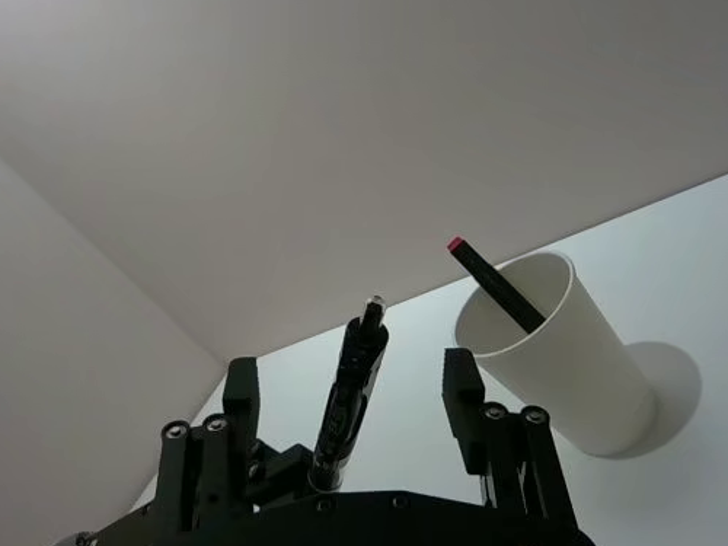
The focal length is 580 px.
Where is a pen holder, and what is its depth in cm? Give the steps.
Pixel: (574, 369)
Edges: (523, 399), (603, 319)
Size in the image = √((603 - 523)² + (399 - 319)²) = 113 px
Actual size ≈ 6.7 cm
Depth = focal length · actual size / size in the image = 580 · 6.7 / 113 = 34.4 cm
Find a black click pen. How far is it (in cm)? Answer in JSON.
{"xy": [366, 335], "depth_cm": 14.1}
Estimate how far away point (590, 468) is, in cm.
36.2
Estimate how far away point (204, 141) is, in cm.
70.2
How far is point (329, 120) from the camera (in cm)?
61.0
